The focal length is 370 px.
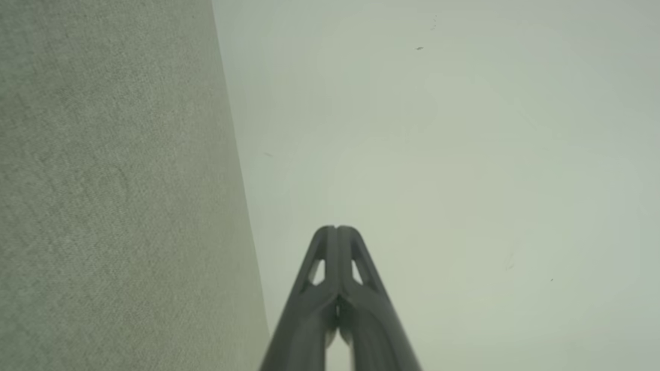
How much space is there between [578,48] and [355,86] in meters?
0.285

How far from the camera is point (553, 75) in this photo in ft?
1.611

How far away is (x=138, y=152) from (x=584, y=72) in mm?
535

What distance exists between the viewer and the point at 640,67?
47.9cm

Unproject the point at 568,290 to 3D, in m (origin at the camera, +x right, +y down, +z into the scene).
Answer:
(0.416, 0.182, 0.616)

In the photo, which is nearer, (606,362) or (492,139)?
(492,139)

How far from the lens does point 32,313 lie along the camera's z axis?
0.472 feet

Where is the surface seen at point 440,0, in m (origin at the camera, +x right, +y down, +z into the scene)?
(0.136, -0.226, 0.471)

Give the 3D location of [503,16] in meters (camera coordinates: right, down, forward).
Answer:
(0.214, -0.209, 0.471)

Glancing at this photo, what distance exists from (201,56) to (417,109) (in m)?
0.296

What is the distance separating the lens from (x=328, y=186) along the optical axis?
572 millimetres

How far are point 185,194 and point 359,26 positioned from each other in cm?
32.5

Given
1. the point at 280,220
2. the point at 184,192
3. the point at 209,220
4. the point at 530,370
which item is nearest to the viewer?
the point at 184,192

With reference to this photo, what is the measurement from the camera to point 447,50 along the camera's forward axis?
491 mm

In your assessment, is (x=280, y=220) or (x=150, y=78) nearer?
(x=150, y=78)

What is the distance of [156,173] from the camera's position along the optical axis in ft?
0.813

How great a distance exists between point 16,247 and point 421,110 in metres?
0.476

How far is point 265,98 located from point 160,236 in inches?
12.73

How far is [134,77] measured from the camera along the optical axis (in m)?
0.226

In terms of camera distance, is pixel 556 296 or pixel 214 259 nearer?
pixel 214 259

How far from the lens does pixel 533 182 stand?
0.550 meters

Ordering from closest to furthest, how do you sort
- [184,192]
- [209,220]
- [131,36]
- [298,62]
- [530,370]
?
[131,36] < [184,192] < [209,220] < [298,62] < [530,370]

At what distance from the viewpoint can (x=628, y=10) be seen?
18.01 inches
